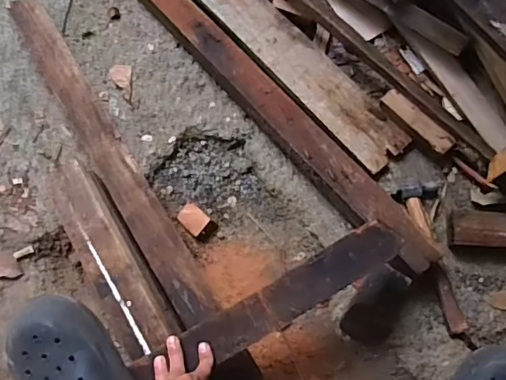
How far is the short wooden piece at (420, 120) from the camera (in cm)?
86.2
